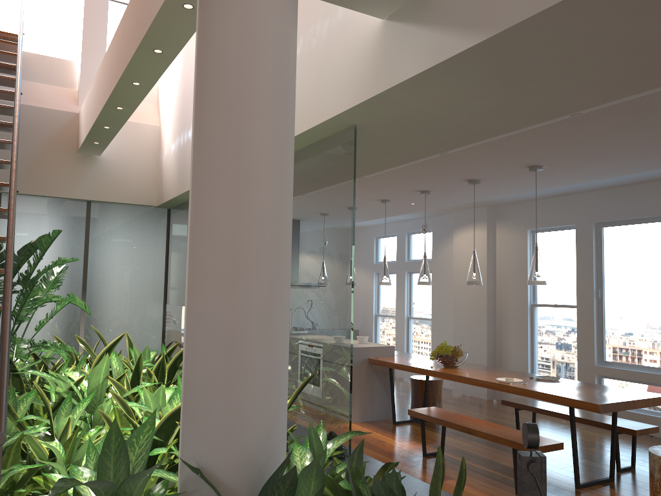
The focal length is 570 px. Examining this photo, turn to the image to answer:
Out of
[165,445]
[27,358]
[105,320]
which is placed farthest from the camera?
[105,320]

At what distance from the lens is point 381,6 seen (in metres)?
2.28

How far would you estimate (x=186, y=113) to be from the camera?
196 inches

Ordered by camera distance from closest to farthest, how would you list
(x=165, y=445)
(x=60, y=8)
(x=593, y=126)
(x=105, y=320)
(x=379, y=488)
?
(x=379, y=488), (x=165, y=445), (x=593, y=126), (x=105, y=320), (x=60, y=8)

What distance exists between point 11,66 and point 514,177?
4342mm

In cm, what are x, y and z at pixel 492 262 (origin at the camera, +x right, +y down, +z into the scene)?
(230, 21, 814)

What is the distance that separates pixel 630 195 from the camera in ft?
21.1

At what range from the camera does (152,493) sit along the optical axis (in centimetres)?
191

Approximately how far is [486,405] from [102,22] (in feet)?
20.8

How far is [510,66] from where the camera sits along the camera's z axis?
6.79 ft

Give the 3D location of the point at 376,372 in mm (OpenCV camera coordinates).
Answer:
(529, 1423, 6557)

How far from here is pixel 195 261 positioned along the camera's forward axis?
1.71 metres

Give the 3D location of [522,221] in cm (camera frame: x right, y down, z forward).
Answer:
(259, -35, 773)

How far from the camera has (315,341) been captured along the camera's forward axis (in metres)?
3.03

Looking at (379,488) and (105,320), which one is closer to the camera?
(379,488)

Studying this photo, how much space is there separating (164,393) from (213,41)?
84.9 inches

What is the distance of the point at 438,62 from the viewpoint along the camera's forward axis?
2.06 m

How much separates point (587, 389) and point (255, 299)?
12.6ft

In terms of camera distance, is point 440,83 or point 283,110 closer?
point 283,110

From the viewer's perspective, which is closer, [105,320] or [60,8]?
[105,320]

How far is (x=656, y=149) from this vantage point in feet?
13.7

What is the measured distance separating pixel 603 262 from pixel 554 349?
4.23 ft

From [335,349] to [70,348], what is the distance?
2611 millimetres
